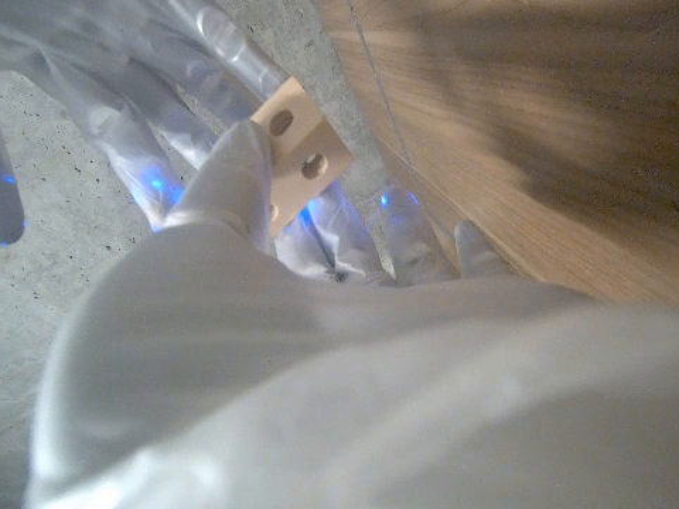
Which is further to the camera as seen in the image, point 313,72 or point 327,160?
point 313,72

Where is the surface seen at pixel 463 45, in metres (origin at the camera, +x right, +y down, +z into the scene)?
(0.079, -0.121, 0.196)

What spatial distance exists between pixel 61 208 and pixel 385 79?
634mm

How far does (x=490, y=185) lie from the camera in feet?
0.838

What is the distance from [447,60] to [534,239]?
13.7 centimetres

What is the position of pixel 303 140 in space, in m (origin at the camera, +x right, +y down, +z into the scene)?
(-0.014, -0.041, 0.127)

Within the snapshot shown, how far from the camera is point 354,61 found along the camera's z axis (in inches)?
18.98

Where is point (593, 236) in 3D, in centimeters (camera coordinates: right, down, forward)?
(14.1, -0.9, 16.3)

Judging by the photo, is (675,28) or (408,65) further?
(408,65)

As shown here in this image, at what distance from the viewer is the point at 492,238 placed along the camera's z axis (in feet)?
1.002

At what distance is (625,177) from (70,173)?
2.554 feet

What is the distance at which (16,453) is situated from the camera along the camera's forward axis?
2.996ft

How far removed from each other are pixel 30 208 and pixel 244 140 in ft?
2.425

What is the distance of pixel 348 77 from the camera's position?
1.946ft

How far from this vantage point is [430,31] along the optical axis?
0.225 metres

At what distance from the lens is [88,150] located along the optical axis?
599 millimetres

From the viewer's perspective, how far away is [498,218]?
27.1 centimetres

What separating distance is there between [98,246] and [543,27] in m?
0.798

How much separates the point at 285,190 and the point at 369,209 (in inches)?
25.96

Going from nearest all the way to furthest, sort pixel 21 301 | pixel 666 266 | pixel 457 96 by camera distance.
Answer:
1. pixel 666 266
2. pixel 457 96
3. pixel 21 301

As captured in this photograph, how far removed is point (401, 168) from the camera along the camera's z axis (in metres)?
0.557

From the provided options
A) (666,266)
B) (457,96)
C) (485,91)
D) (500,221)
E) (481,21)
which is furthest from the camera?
(500,221)

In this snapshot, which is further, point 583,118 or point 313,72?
point 313,72
